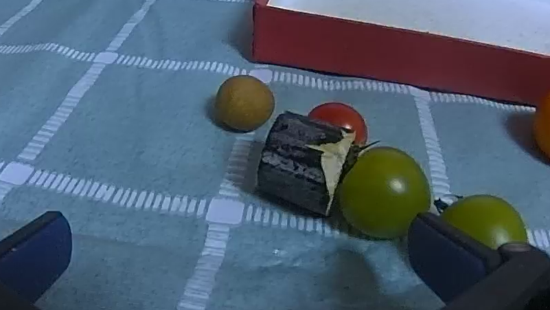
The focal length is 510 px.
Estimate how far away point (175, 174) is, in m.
0.208
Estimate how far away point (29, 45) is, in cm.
30.1
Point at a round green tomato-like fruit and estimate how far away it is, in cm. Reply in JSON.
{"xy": [386, 189], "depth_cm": 17.1}
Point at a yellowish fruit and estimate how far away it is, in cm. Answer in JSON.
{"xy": [245, 99], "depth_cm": 22.7}
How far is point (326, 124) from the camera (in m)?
0.189
